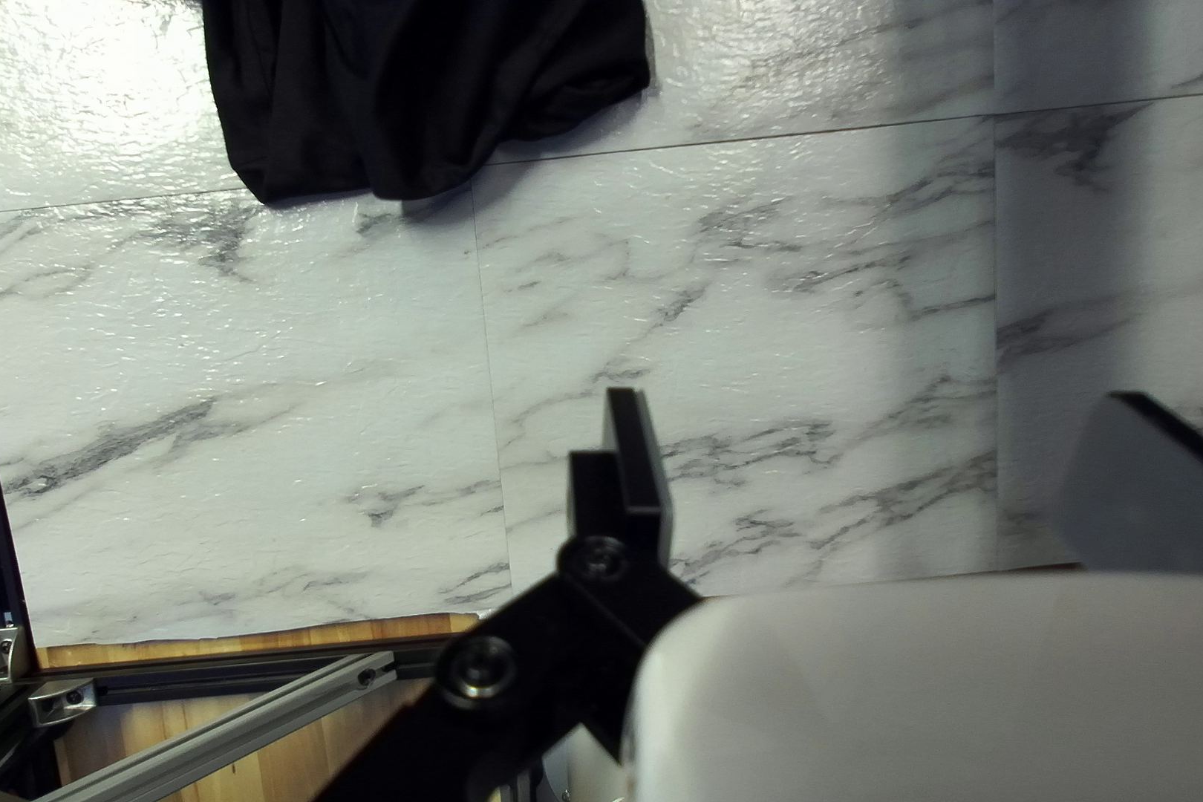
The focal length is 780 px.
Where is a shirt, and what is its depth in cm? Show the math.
Position in the image: (421, 88)
Edge pixels: (216, 102), (618, 102)
Size in pixels = 618 - 216 = 402 px
True size ≈ 22.8 cm
Distance from the camera = focal length · true size / size in pixels = 780 · 22.8 / 402 = 44.2 cm
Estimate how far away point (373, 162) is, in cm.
44.1
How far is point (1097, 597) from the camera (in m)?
0.078
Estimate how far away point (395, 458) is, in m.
0.481
